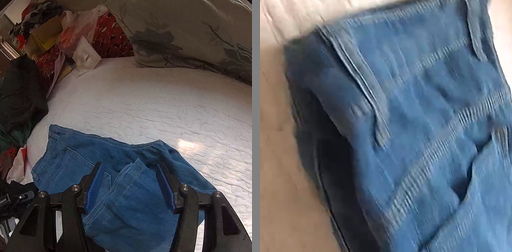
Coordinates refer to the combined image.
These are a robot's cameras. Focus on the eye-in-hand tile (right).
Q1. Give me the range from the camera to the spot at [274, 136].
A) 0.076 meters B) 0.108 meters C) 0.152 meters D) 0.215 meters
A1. C

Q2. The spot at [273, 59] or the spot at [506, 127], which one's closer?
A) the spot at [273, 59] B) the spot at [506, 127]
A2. A

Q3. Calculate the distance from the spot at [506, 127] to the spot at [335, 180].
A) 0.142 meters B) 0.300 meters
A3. A

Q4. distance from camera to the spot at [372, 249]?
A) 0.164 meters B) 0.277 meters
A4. A

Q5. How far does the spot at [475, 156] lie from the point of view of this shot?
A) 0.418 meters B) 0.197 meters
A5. B

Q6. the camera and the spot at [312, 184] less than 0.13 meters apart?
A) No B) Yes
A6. A

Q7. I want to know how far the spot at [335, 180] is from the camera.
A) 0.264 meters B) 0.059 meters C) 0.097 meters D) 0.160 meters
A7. D

